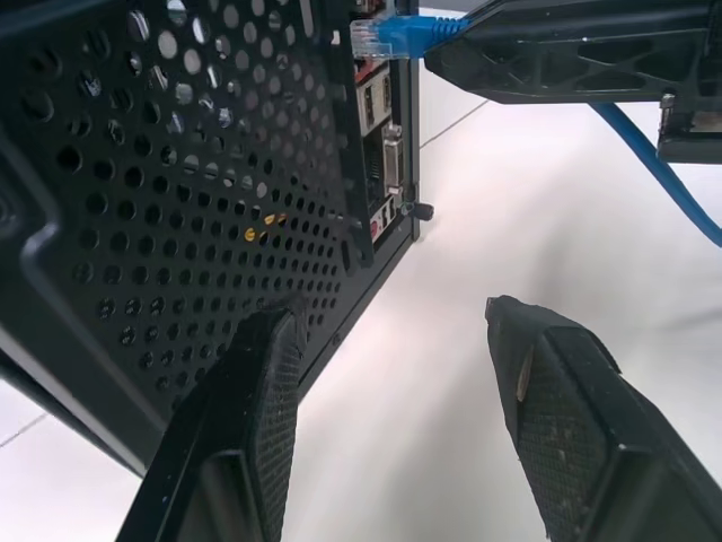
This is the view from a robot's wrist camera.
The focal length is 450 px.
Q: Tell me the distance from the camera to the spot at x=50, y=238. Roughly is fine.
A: approx. 9 centimetres
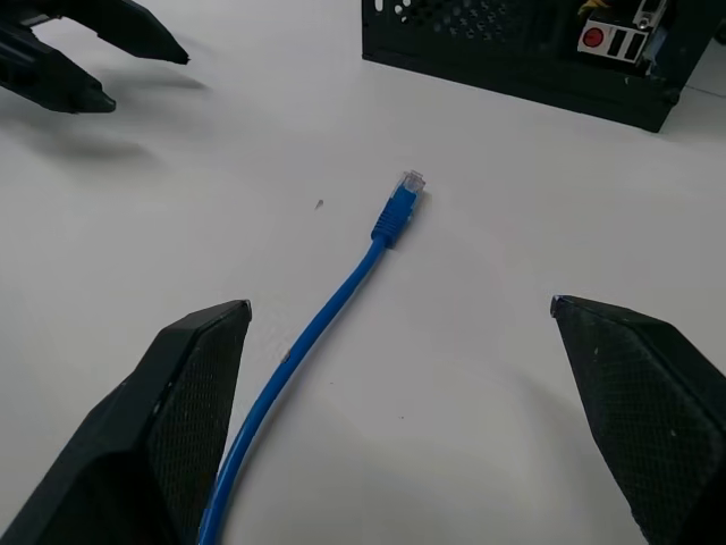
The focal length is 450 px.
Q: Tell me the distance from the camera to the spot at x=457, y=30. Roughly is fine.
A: approx. 26 centimetres
